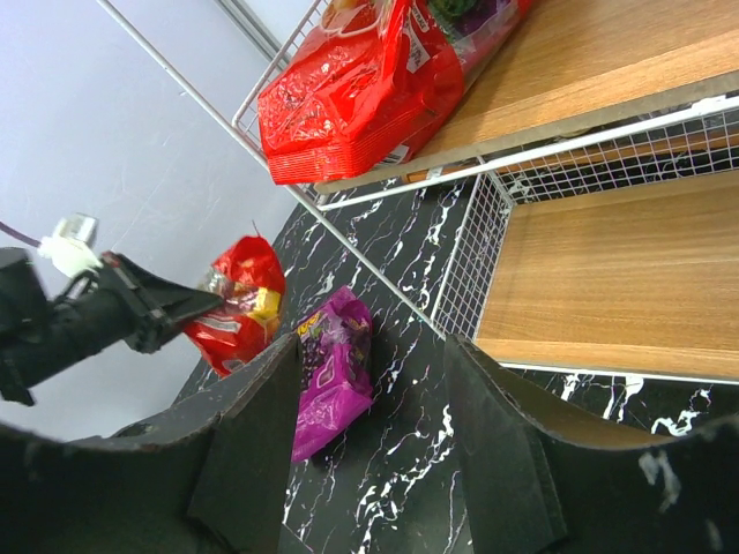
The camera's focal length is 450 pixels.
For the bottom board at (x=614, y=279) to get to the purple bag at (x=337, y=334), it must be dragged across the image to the left.
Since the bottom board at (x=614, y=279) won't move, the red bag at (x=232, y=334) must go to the right in the image to meet it.
